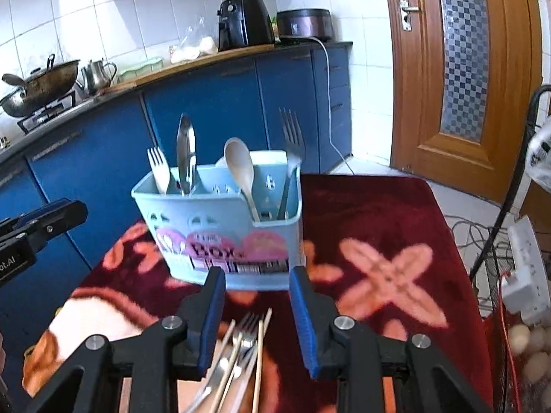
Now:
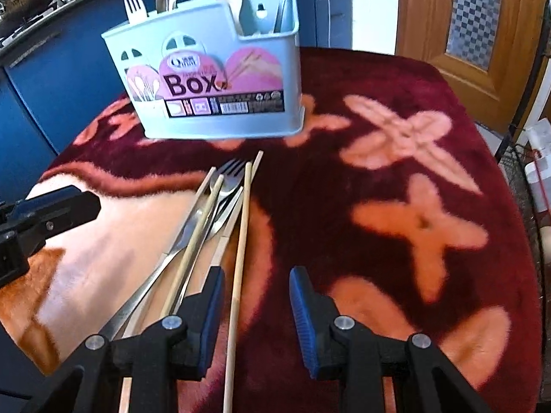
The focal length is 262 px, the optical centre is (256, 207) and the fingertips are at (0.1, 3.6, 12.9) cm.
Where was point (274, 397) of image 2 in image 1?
out of view
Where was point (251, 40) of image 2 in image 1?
[262, 226]
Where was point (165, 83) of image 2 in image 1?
[191, 248]
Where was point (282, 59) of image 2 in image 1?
[287, 238]
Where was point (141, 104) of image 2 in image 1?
[168, 254]
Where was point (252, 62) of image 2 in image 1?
[263, 241]
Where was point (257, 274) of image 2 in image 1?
[268, 407]
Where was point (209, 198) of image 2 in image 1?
[233, 351]
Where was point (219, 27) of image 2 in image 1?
[237, 215]
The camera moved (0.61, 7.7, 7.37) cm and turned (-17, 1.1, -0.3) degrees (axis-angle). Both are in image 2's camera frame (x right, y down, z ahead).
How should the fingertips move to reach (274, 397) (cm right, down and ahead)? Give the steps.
Same point in image 1: out of view, so can't triangulate
Depth ≈ 11.4 cm
Right of the camera ≈ 1.0 cm
Down from the camera ≈ 10.2 cm
From the fingertips = (right, down, depth) − fingertips = (1.0, 10.2, 11.4) − (0.1, 3.6, 12.9) = (0.9, 6.6, -1.5) cm
Is that point where the fingertips would close? no
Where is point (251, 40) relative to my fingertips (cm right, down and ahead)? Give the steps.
Same point in image 1: (262, 226)
Lens distortion: too large to triangulate
Depth ≈ 18.1 cm
Right of the camera ≈ -0.4 cm
Down from the camera ≈ -13.5 cm
From the fingertips = (right, down, depth) − fingertips = (-0.4, -13.5, 18.1) − (0.1, 3.6, 12.9) = (-0.5, -17.1, 5.2) cm
Is that point where the fingertips would close? no
